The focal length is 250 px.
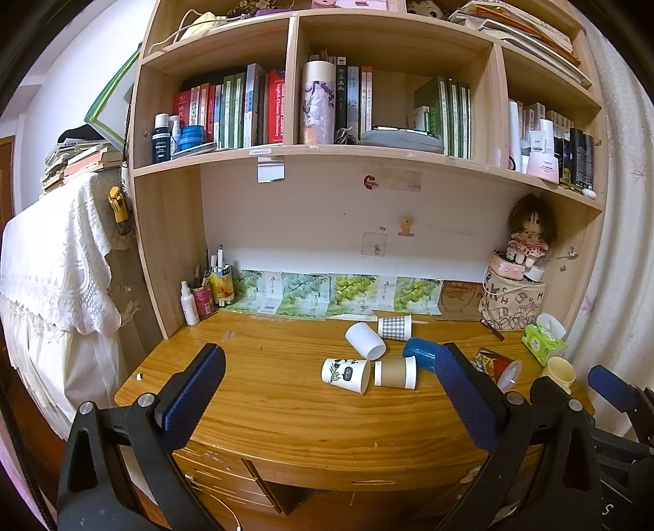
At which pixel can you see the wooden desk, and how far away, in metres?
[262,404], 0.427 metres

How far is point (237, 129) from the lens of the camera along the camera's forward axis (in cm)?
48.0

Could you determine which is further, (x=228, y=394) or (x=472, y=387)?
(x=228, y=394)

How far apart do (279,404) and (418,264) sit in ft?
1.818

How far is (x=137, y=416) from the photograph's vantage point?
5.4cm

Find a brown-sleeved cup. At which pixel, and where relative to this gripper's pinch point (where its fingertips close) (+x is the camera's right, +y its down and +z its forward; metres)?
(395, 373), offset (0.133, 0.162, 0.323)

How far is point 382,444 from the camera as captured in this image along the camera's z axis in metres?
0.348

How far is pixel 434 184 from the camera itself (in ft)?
2.091

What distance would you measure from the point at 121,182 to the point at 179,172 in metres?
0.194

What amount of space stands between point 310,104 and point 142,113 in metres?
0.408

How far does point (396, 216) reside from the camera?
0.687 metres

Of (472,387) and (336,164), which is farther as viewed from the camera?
(336,164)

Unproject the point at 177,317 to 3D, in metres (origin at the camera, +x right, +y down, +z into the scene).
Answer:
(-0.434, 0.129, 0.626)

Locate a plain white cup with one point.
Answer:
(365,340)

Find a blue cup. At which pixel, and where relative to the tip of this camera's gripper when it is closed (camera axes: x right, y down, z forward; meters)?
(421,353), offset (0.208, 0.144, 0.378)

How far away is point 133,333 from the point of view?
535 mm

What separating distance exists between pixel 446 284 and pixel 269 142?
657mm

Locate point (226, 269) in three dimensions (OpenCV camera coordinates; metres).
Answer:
(-0.310, -0.010, 0.727)

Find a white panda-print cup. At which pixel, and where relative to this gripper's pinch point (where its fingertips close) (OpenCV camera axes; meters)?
[346, 374], offset (0.035, 0.157, 0.317)

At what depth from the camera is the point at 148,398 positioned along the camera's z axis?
6.4cm

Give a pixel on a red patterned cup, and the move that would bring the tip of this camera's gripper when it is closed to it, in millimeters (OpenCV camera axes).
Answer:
(497,366), offset (362, 164, 290)

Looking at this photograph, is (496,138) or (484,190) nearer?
(496,138)

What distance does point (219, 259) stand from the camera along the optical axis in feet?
2.345
